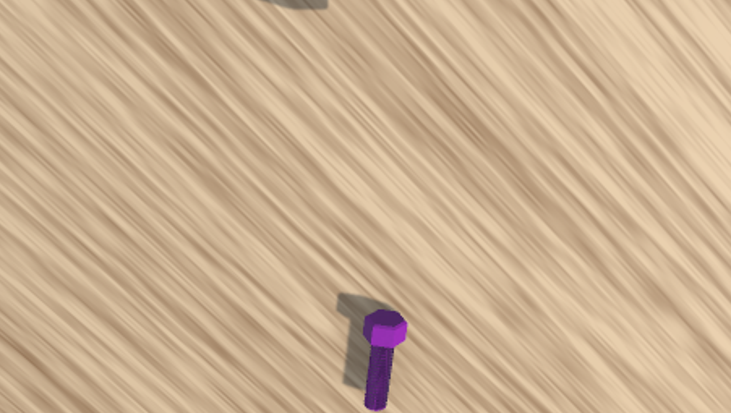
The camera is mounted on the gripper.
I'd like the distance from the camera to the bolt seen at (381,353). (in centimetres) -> 18.7cm
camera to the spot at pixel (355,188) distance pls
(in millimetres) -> 181mm
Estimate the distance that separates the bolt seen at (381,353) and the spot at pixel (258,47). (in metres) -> 0.067m
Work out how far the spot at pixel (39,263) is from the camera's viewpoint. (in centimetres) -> 19.7cm
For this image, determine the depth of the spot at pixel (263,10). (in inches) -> 6.8in
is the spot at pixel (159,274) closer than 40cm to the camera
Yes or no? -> yes
